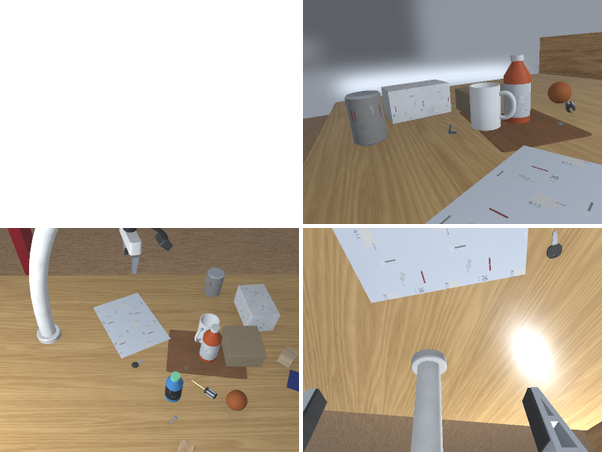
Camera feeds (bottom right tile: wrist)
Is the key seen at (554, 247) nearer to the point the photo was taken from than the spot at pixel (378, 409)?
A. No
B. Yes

B

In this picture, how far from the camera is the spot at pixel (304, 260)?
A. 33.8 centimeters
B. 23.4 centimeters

A

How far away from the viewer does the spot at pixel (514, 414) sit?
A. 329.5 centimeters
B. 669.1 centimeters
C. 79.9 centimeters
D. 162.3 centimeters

C

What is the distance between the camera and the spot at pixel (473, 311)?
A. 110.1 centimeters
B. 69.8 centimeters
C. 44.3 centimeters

C

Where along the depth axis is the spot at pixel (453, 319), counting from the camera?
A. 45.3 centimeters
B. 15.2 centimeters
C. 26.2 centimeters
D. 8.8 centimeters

A

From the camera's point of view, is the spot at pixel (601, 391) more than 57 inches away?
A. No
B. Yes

A

